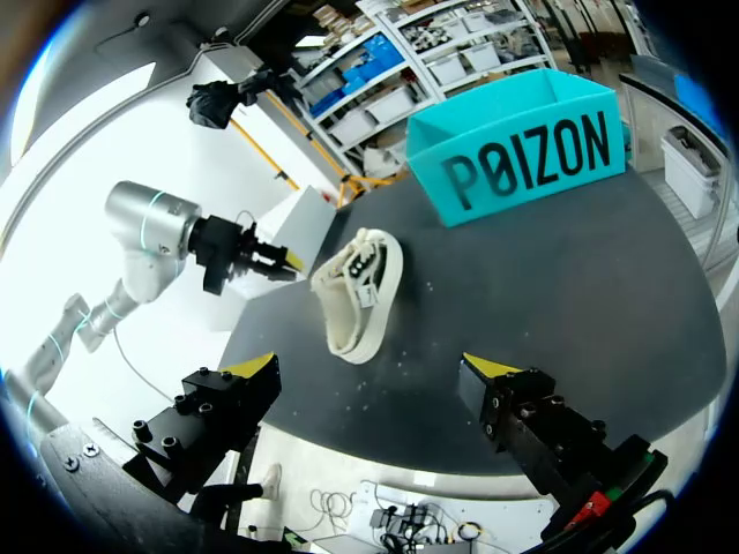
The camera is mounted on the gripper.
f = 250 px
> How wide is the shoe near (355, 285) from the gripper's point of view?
About 5.5 in.
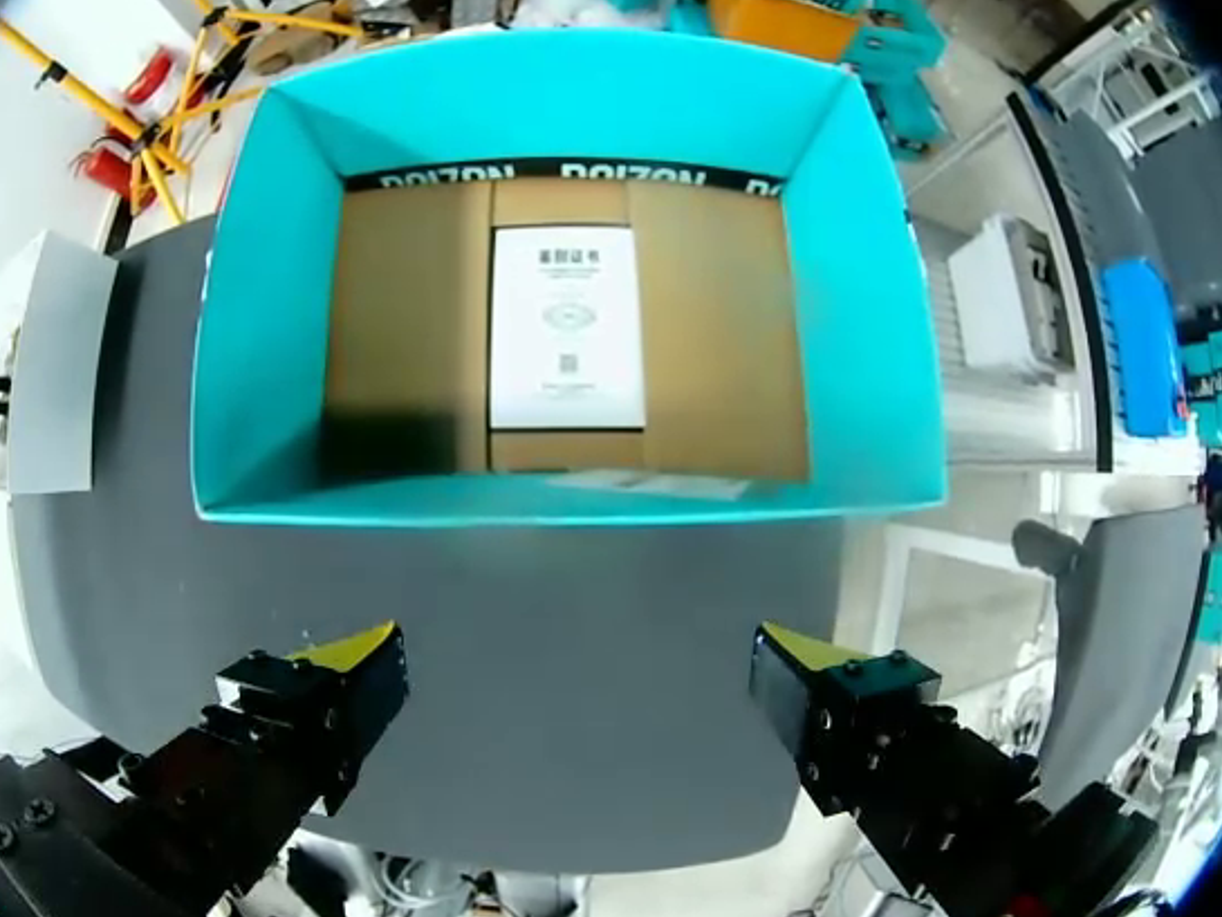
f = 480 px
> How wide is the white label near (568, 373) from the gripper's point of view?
About 4.4 in.
